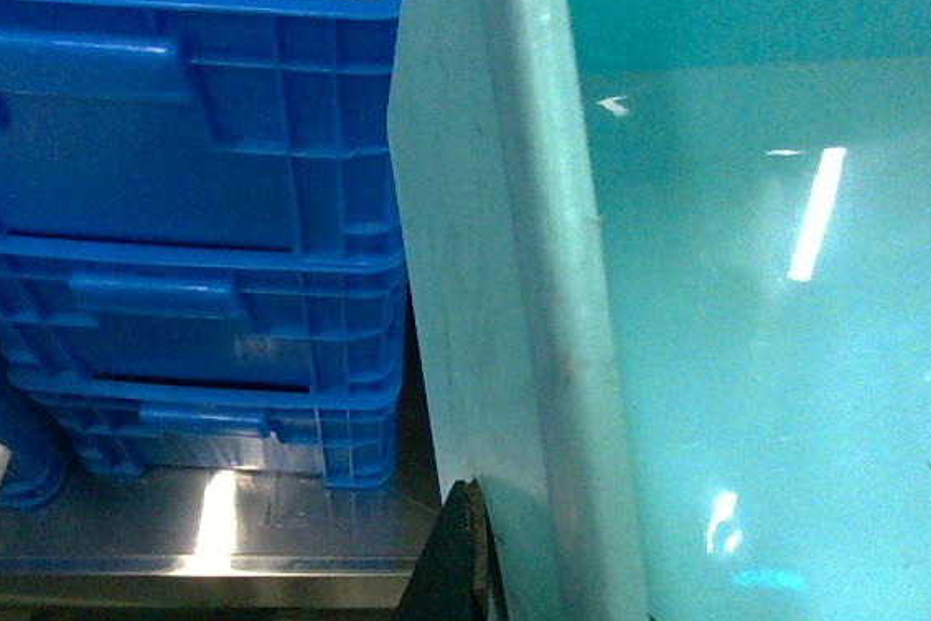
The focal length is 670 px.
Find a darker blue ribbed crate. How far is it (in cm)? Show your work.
Position in the image: (127, 429)
Edges: (62, 424), (397, 439)
Size in pixels = √((397 - 62)² + (439 - 424)²) = 335 px
Actual size ≈ 29.3 cm
Depth = focal length × actual size / size in pixels = 670 × 29.3 / 335 = 58.6 cm
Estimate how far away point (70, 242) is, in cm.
40.4
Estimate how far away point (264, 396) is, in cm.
52.6
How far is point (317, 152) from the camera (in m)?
0.327
